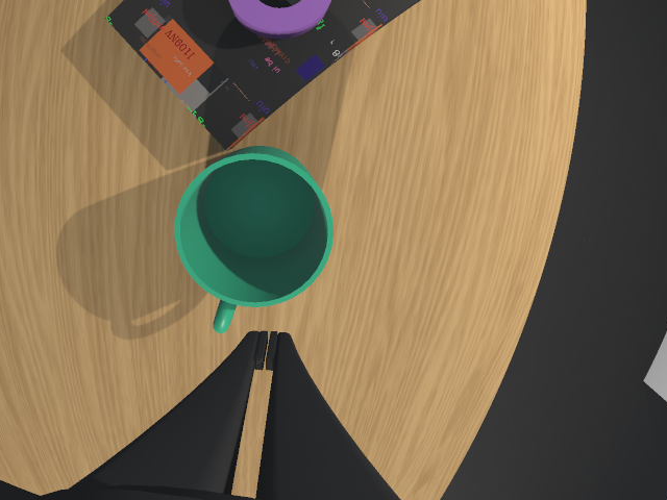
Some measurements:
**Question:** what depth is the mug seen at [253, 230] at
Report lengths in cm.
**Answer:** ~26.4 centimeters

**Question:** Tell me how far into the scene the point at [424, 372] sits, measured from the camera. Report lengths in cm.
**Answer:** ~33.2 centimeters

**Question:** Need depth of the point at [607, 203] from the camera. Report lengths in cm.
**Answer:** ~106.0 centimeters

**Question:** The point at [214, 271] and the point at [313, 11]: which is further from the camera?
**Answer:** the point at [214, 271]

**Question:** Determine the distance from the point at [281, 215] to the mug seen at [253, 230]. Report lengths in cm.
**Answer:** ~2.3 centimeters

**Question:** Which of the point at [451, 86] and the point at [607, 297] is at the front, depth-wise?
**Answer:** the point at [451, 86]

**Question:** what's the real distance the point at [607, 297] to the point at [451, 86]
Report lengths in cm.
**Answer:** ~136.2 centimeters

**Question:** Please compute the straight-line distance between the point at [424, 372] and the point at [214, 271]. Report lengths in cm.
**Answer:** ~21.6 centimeters

